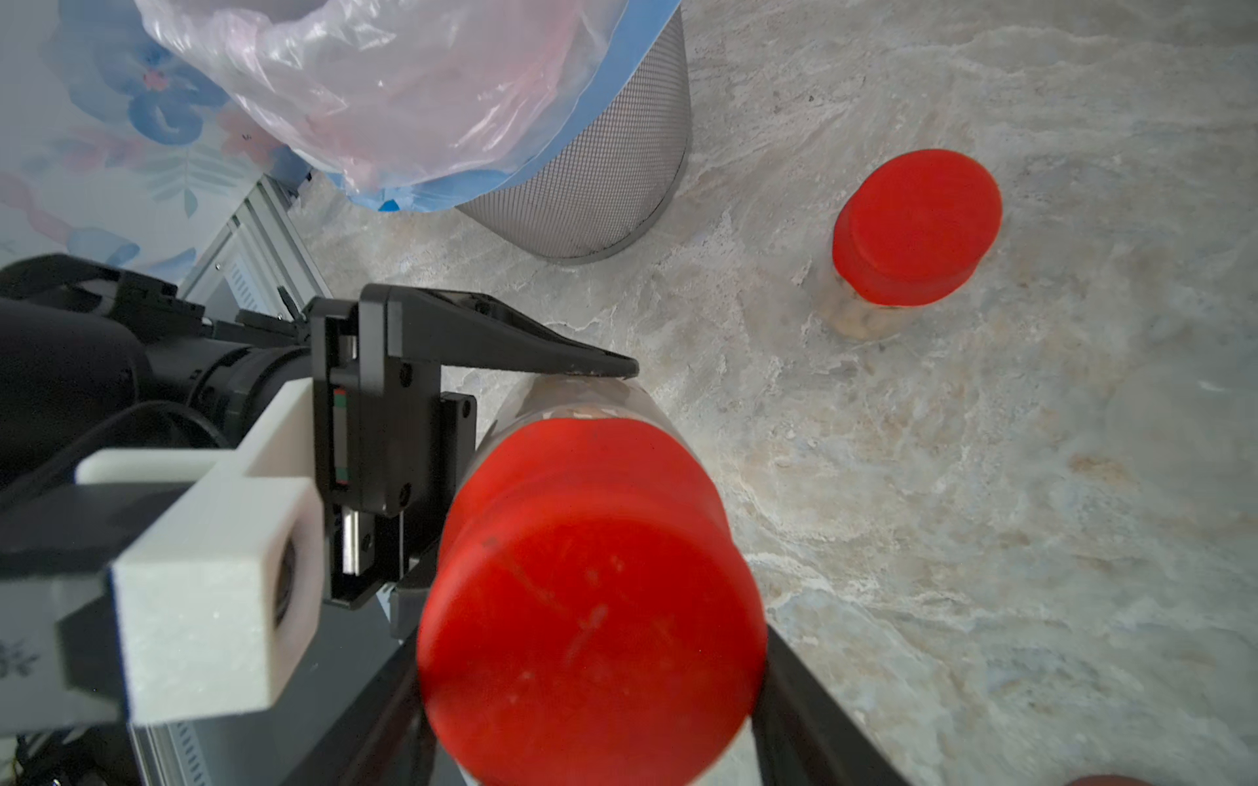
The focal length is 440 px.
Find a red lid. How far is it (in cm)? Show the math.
Position in the image: (919, 219)
Opposite edges: (868, 177), (969, 278)
Span in the image = sqrt((969 - 868)^2 + (278 - 177)^2) = 143 px
Physical span: about 6.9 cm
Distance from the camera = focal length * physical span / span in the image = 440 * 6.9 / 143 = 21.2 cm
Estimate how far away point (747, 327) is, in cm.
37.0
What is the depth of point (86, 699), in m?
0.069
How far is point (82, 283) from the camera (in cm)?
17.9
